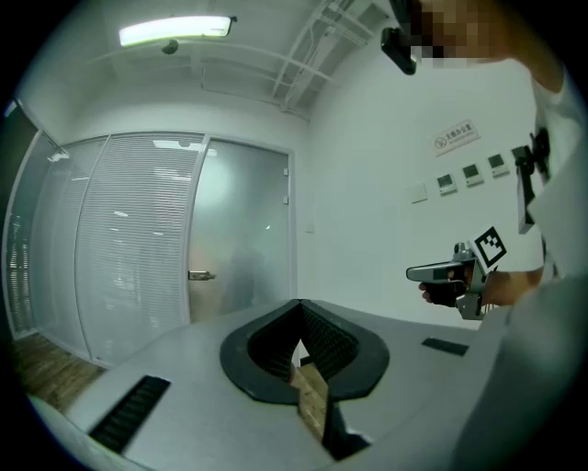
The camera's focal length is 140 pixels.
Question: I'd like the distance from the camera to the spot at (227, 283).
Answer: 101.1 cm

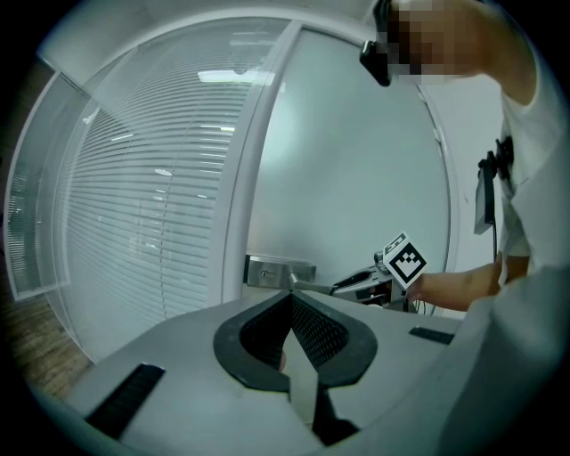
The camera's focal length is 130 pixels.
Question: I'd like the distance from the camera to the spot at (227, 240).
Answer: 27.6 cm

